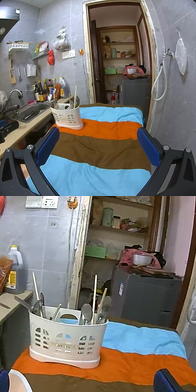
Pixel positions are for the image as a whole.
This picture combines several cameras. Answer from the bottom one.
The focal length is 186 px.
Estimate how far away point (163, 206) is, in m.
1.729
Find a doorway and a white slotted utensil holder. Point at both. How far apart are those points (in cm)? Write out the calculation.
Doorway: at (142, 236), depth ~ 205.0 cm
White slotted utensil holder: at (67, 340), depth ~ 42.6 cm
Gap across the image ~ 134.6 cm
Depth gap = 205.0 - 42.6 = 162.4 cm
Total distance = sqrt(gap across the image**2 + depth gap**2) = sqrt(134.6**2 + 162.4**2) = 210.9 cm
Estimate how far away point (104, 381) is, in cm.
42.0
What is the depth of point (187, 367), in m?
0.505
